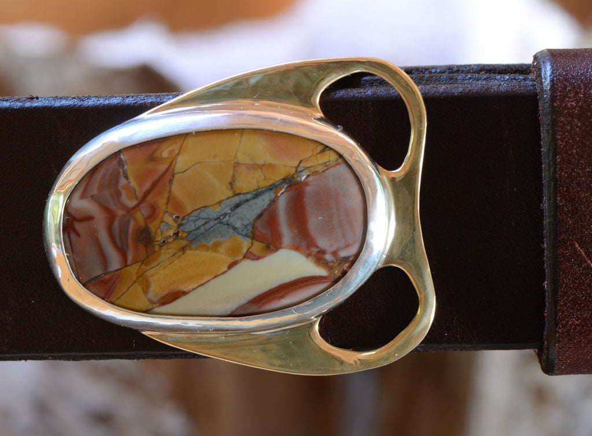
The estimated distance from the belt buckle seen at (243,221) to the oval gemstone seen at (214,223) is 0.4 centimeters.
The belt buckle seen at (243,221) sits 10.8 centimeters from the camera.
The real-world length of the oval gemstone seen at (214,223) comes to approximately 4.2 centimeters.
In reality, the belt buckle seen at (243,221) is 5.3 centimeters wide.
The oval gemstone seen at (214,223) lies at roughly 10.8 centimeters from the camera.
